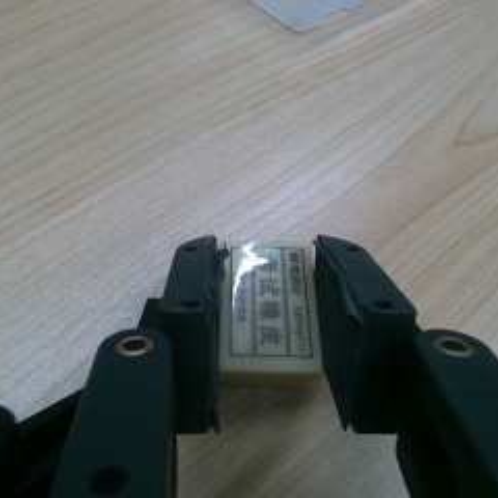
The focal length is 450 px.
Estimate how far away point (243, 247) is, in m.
0.10
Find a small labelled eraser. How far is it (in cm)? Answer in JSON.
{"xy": [268, 328], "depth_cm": 8.9}
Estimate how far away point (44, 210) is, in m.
0.13
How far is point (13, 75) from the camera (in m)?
0.16
